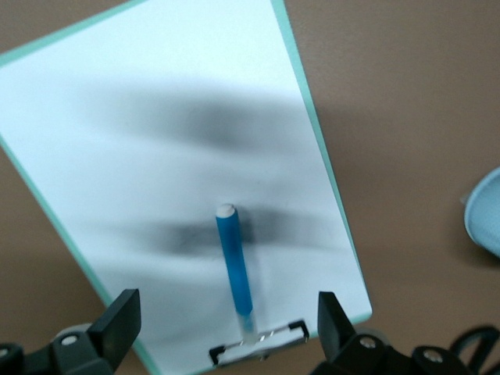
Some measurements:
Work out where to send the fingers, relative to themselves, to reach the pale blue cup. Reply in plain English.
I'd say 19.4 cm right, 3.1 cm up and 7.1 cm forward.
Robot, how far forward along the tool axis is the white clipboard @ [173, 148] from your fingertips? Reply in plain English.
Approximately 7.4 cm.
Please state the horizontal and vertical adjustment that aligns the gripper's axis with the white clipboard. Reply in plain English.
Needs 4.8 cm left and 8.3 cm up to point at the white clipboard.
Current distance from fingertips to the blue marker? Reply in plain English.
I'd put it at 8.2 cm.
